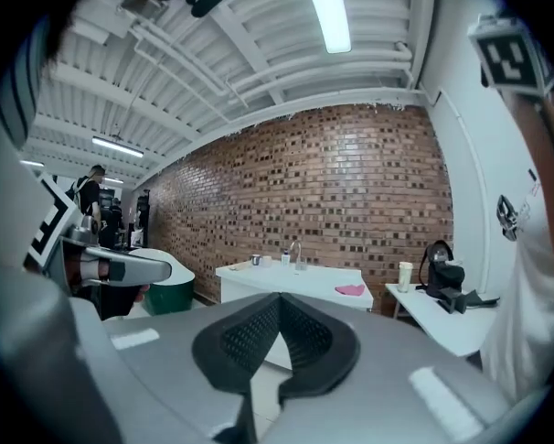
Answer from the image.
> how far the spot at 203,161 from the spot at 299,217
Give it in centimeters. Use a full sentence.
The real-world distance between the spot at 203,161 and the spot at 299,217 is approximately 178.2 cm.
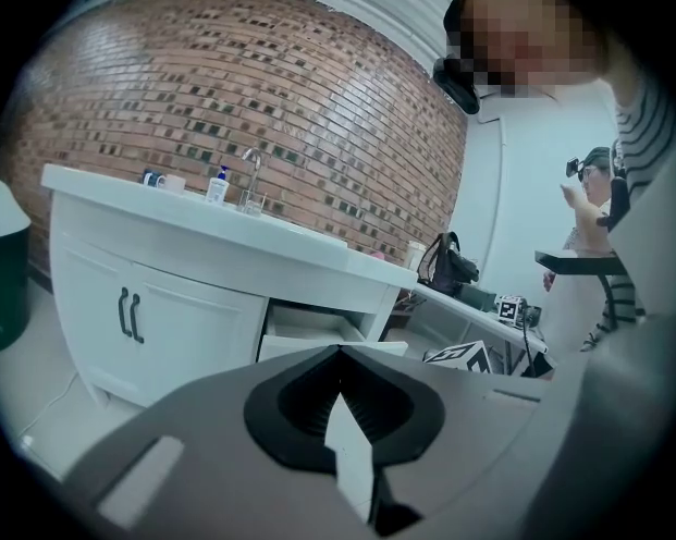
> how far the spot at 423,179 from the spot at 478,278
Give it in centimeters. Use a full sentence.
The real-world distance between the spot at 423,179 and the spot at 478,278 is approximately 74.9 cm.
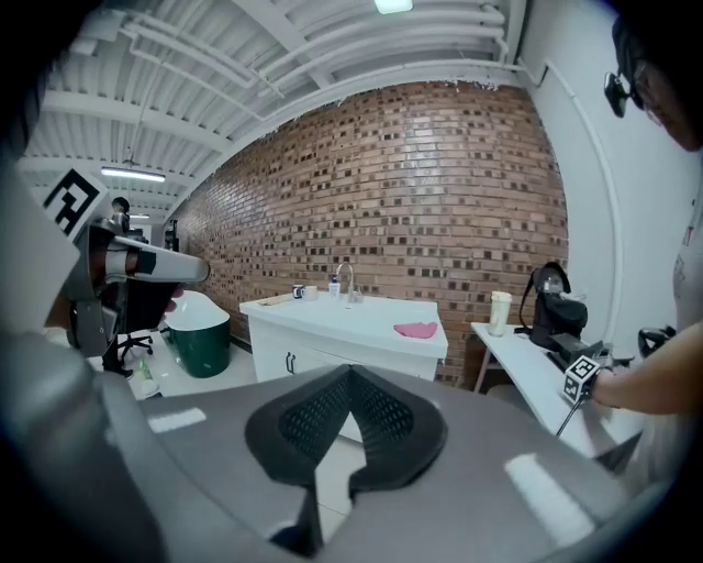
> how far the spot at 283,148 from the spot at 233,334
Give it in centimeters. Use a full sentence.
The real-world distance between the spot at 283,148 and the spot at 233,334 is approximately 214.8 cm.
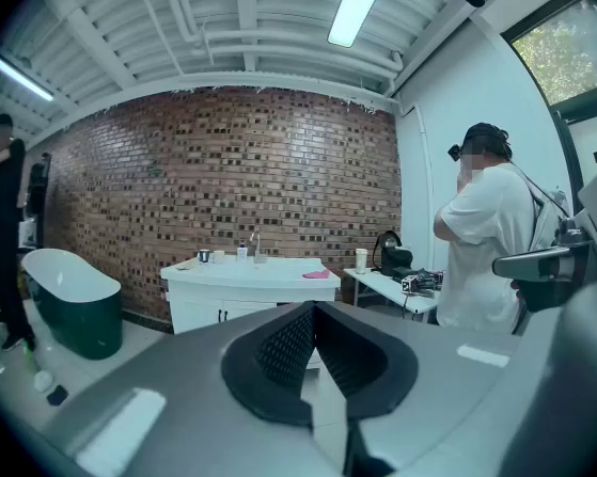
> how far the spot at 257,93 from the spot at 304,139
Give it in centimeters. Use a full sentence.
The real-world distance between the spot at 257,93 and the spot at 304,139 is approximately 71.1 cm.
